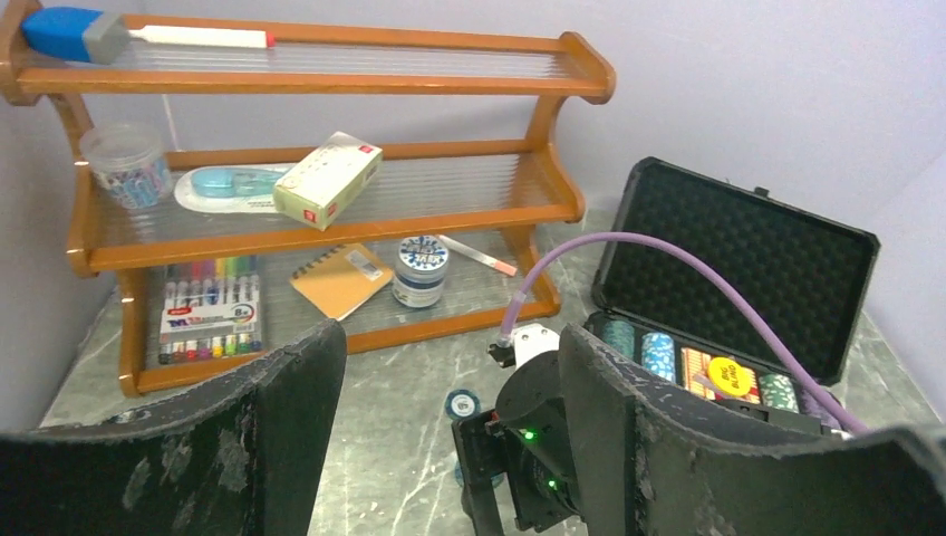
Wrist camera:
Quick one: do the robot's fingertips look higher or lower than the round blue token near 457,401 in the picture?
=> higher
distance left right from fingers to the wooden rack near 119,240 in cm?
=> left 30
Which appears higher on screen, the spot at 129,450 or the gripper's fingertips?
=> the gripper's fingertips
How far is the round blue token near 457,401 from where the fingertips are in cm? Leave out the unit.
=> 42
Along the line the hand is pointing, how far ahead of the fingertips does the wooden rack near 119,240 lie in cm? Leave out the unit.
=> 19
